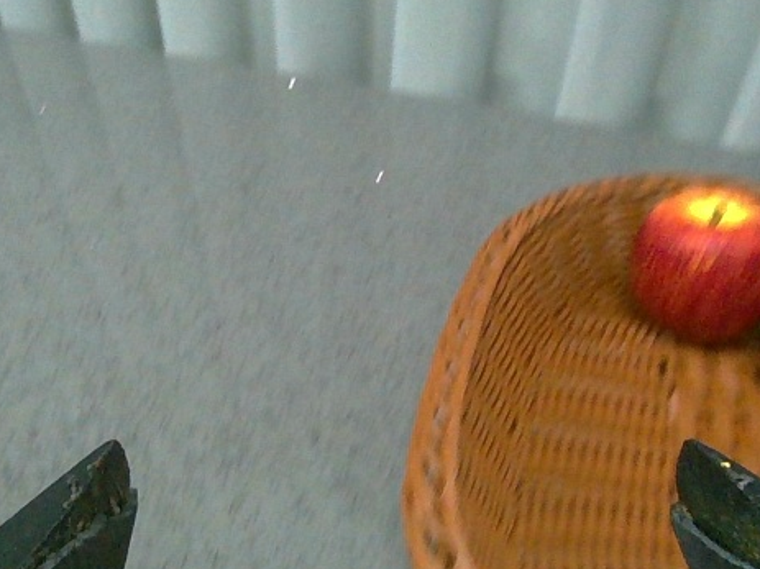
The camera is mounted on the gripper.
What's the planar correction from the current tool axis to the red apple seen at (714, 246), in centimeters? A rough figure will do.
16 cm to the right and 5 cm down
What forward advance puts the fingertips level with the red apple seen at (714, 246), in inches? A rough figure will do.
7 in
